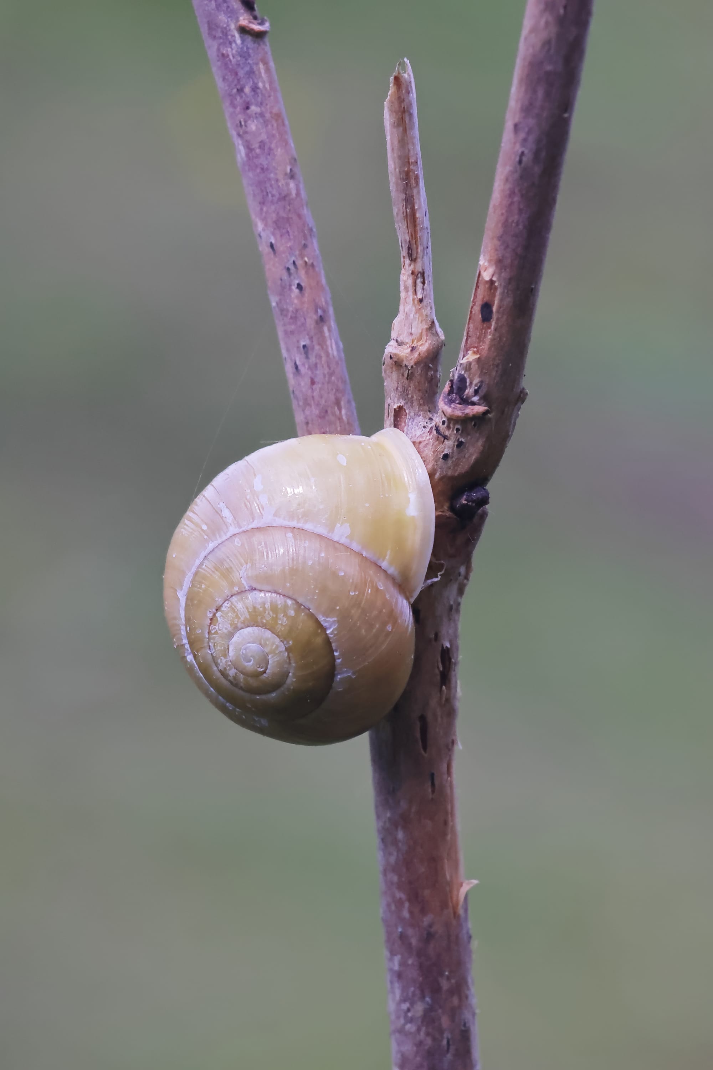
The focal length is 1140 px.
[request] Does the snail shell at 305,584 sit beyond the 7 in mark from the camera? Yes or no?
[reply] No.
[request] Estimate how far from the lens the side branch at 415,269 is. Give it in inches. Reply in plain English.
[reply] Relative to the camera, the side branch at 415,269 sits at a depth of 3.0 in.
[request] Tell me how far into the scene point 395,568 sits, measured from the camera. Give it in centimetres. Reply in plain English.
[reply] From where the picture was taken, point 395,568 is about 7.4 cm away.
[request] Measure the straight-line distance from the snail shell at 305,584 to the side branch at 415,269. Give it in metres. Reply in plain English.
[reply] In the real scene, the snail shell at 305,584 and the side branch at 415,269 are separated by 0.022 m, point to point.
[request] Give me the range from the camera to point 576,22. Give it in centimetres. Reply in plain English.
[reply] Point 576,22 lies at roughly 6.1 cm from the camera.
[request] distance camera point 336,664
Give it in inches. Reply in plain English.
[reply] The camera is separated from point 336,664 by 2.9 in.
